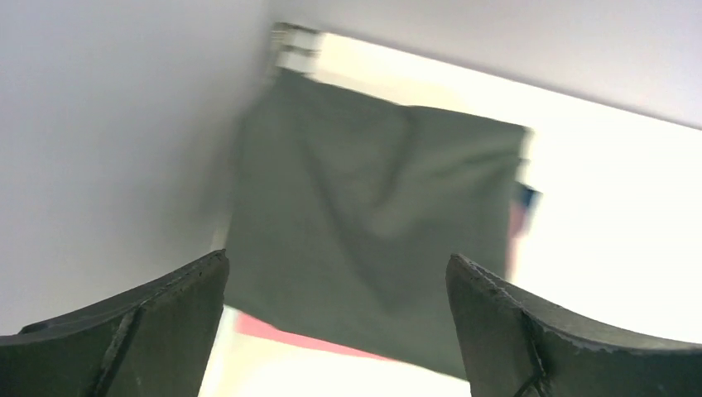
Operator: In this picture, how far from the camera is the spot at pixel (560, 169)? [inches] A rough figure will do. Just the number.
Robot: 15
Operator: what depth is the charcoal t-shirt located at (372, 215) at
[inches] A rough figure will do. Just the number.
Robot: 11
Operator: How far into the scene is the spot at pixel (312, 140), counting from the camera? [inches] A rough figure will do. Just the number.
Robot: 11
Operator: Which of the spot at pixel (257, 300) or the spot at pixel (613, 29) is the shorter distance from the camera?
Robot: spot at pixel (257, 300)
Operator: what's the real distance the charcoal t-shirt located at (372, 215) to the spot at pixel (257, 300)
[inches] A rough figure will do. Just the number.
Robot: 4
